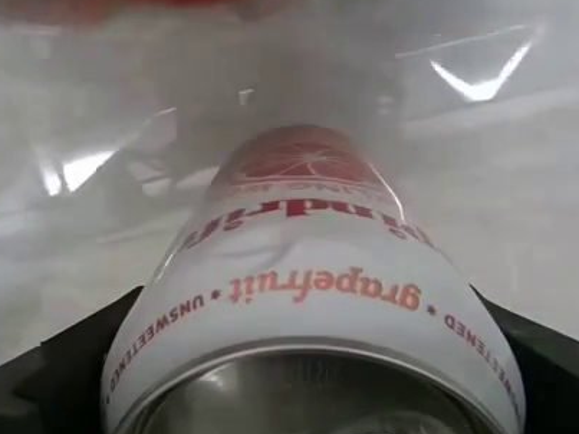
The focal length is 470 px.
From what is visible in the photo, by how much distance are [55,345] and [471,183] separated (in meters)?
0.18

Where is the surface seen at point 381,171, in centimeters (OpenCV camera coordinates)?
(3.9, -1.9, 20.4)

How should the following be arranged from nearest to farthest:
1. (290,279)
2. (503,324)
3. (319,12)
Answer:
(290,279), (503,324), (319,12)

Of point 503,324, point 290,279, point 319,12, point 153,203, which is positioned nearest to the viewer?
point 290,279

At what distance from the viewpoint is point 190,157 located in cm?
20.1

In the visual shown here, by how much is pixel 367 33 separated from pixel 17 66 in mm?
144

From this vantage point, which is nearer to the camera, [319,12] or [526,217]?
[319,12]

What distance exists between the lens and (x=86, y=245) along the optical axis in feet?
0.70

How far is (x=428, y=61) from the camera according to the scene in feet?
0.62

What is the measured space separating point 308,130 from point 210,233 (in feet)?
0.40

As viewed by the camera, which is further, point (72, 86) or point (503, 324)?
point (72, 86)

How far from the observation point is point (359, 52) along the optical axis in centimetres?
18.8

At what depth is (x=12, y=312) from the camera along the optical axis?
22.6cm

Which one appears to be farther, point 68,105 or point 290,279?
point 68,105

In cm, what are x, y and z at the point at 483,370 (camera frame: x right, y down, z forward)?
(2.7, 2.2, 6.6)

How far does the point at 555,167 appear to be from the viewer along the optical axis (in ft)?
0.67

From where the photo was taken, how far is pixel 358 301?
6.3cm

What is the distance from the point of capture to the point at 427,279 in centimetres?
7.1

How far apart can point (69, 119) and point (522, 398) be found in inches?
7.54

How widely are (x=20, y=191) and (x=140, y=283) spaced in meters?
0.07

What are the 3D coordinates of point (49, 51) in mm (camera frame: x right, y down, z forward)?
(-99, -68, 186)

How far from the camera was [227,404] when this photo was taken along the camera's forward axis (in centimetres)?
6.6

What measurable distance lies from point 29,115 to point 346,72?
13.6 centimetres
